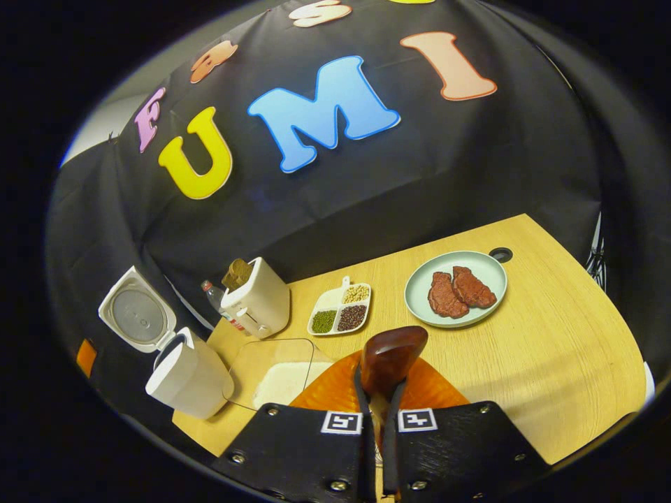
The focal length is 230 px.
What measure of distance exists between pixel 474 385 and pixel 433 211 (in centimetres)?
48.2

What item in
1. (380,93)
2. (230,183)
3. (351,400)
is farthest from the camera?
(230,183)

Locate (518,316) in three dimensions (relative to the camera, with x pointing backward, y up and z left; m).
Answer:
(-0.281, -0.131, -0.315)

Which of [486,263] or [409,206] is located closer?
[486,263]

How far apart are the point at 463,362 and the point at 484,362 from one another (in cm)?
3.6

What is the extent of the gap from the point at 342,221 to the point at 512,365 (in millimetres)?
528

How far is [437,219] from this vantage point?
560mm

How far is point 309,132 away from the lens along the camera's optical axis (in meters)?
0.469

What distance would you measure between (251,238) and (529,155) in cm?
80.3

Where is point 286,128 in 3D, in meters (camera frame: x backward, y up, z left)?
(-0.465, 0.339, 0.134)

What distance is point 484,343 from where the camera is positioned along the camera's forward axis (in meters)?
0.282

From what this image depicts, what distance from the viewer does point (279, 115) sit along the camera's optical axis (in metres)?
0.445

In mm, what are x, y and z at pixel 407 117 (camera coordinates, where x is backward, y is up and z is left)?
(-422, 362, -151)

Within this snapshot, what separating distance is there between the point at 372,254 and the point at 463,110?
51.6 centimetres

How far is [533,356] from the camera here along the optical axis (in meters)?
0.201

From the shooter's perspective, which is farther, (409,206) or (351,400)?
(409,206)

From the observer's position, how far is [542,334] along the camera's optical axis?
218 mm

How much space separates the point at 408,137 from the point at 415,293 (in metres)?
0.419

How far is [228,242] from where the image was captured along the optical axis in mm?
613

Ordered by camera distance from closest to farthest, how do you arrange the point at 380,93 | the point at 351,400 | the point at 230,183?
the point at 351,400 → the point at 380,93 → the point at 230,183

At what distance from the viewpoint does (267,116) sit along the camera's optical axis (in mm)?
445

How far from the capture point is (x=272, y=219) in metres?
0.594

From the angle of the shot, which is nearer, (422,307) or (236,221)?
(422,307)
